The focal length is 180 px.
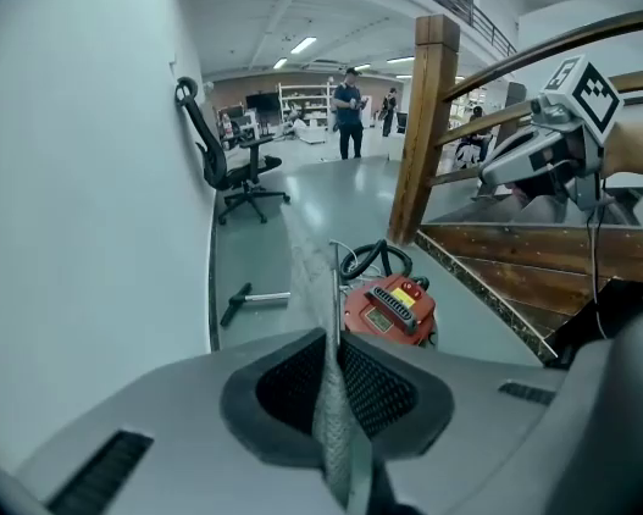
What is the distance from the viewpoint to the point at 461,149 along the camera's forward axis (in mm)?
2293

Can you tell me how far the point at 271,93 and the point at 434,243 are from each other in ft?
18.844

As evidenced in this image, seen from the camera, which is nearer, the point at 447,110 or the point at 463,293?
the point at 447,110

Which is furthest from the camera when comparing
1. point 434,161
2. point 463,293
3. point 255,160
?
point 255,160

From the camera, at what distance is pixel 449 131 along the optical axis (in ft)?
2.009

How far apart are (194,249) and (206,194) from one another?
2.503 ft

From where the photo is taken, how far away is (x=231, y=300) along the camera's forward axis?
0.877 metres

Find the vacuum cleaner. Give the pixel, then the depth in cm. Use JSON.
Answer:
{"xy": [388, 310], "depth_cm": 39.8}

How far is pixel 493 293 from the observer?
0.759m

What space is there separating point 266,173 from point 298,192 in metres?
0.786

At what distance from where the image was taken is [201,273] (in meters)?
0.889

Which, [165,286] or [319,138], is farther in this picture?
[319,138]

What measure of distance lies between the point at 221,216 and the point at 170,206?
783 millimetres

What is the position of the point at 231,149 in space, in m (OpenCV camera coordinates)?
(-0.792, -0.918, 1.349)

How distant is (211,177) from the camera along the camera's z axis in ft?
3.820

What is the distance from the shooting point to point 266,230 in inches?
54.89

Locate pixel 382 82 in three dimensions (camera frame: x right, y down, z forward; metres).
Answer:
(1.580, -4.644, 3.493)

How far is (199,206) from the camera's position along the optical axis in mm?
1121
